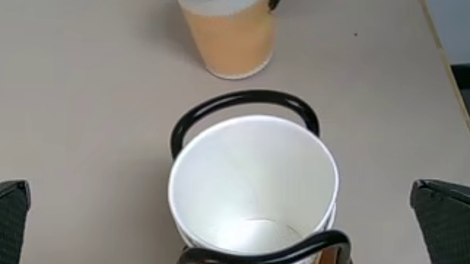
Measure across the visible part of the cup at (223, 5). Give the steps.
Real size ≈ 5.8 cm
Endpoints: (180, 5), (267, 5)
Size in the image = 267 - 180 = 87 px
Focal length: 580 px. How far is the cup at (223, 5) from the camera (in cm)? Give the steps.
Depth = focal length × real size / size in the image = 580 × 5.8 / 87 = 38.7 cm
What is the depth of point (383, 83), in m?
0.407
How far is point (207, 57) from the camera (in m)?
0.425
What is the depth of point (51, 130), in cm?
43.4
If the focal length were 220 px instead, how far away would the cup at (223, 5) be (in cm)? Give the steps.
Depth = focal length × real size / size in the image = 220 × 5.8 / 87 = 14.7 cm
